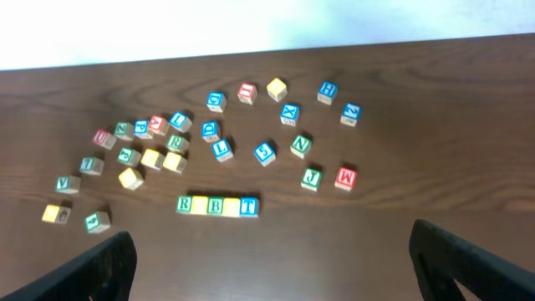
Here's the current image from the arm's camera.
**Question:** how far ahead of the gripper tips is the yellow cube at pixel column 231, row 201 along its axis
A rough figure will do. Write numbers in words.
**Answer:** Three hundred thirty-five millimetres.

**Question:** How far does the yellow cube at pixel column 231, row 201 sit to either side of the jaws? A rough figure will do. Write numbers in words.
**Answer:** Sixty-three millimetres to the left.

